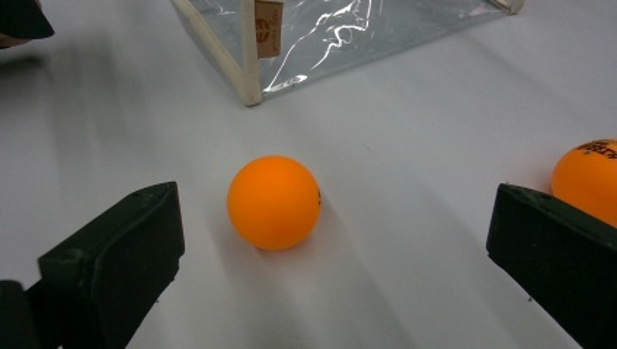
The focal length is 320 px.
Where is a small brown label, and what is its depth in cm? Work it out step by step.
Pixel: (272, 21)
Opposite edges: (256, 29), (280, 29)
Apparent span = 280 - 256 = 24 px
Physical span: about 1.4 cm
Depth = focal length * physical span / apparent span = 320 * 1.4 / 24 = 18.7 cm
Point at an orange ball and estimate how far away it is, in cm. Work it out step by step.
Pixel: (272, 195)
Opposite edges: (273, 156), (273, 249)
Apparent span = 249 - 156 = 93 px
Physical span: about 3.8 cm
Depth = focal length * physical span / apparent span = 320 * 3.8 / 93 = 13.1 cm
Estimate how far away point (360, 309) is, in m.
0.131
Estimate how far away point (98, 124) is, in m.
0.192
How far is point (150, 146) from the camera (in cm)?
18.2
